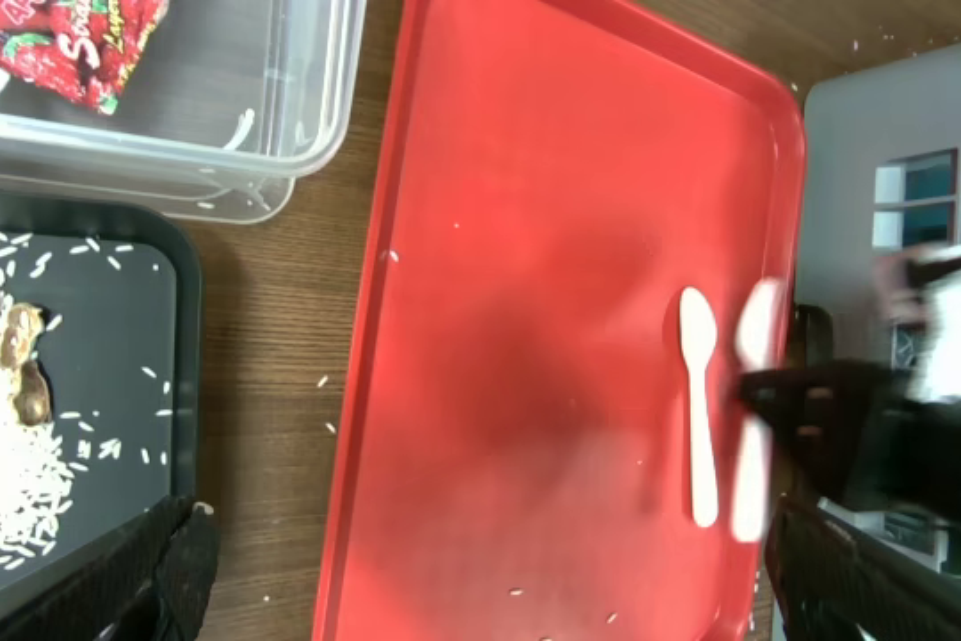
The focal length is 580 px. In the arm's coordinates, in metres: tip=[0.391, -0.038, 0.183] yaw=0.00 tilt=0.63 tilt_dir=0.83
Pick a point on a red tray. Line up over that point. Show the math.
Red tray: at (591, 178)
Spot straight below the gripper: (306, 390)
Error right in the image ≈ 0.160 m
Error up in the image ≈ 0.118 m
Image right, in the arm's axes = (cos(yaw), sin(yaw)) = (cos(0.00), sin(0.00)) = (1.000, 0.000)
Image up, in the arm's axes = (-sin(yaw), cos(yaw)) = (0.000, 1.000)
Move = error right × image right + error up × image up = 0.160 × (1.000, 0.000) + 0.118 × (0.000, 1.000) = (0.160, 0.118) m
Goal = tip + move = (0.391, -0.038) + (0.160, 0.118) = (0.551, 0.080) m
Length of the move = √(0.160² + 0.118²) = 0.199 m
Lined up already (within 0.02 m)? 0.199 ≥ 0.02, so no
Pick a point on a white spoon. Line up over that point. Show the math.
White spoon: at (698, 321)
Spot straight below the gripper: (306, 390)
Error right in the image ≈ 0.242 m
Error up in the image ≈ 0.035 m
Image right, in the arm's axes = (cos(yaw), sin(yaw)) = (cos(0.00), sin(0.00)) = (1.000, 0.000)
Image up, in the arm's axes = (-sin(yaw), cos(yaw)) = (0.000, 1.000)
Move = error right × image right + error up × image up = 0.242 × (1.000, 0.000) + 0.035 × (0.000, 1.000) = (0.242, 0.035) m
Goal = tip + move = (0.391, -0.038) + (0.242, 0.035) = (0.633, -0.003) m
Length of the move = √(0.242² + 0.035²) = 0.245 m
Lined up already (within 0.02 m)? 0.245 ≥ 0.02, so no
